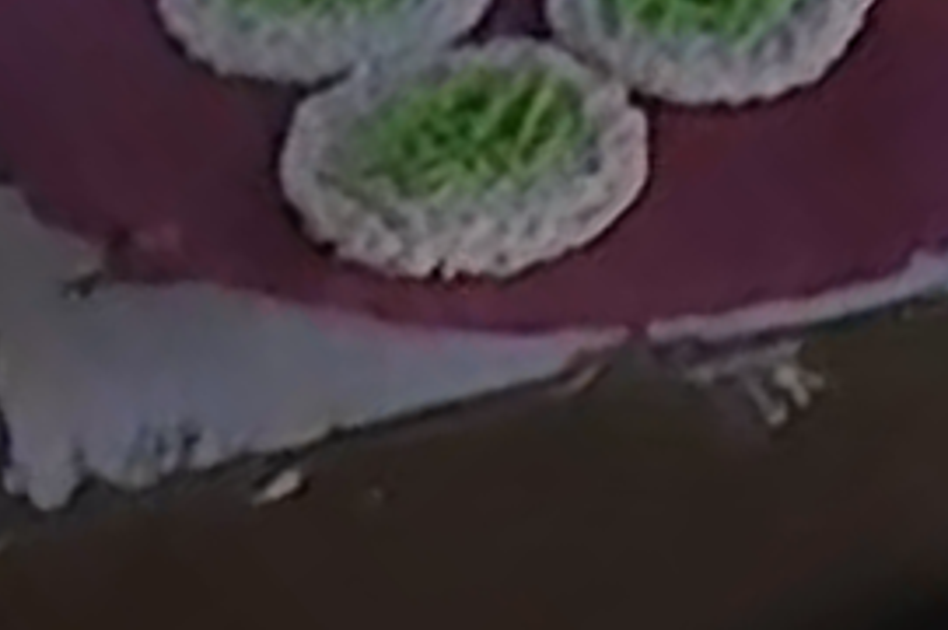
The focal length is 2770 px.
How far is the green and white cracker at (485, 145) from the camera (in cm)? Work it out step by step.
Edge pixels: (291, 207), (648, 122)
Actual size: about 8.3 cm
Apparent size = sqrt((648 - 291)^2 + (207 - 122)^2) = 367 px
Depth = focal length * actual size / apparent size = 2770 * 8.3 / 367 = 62.6 cm
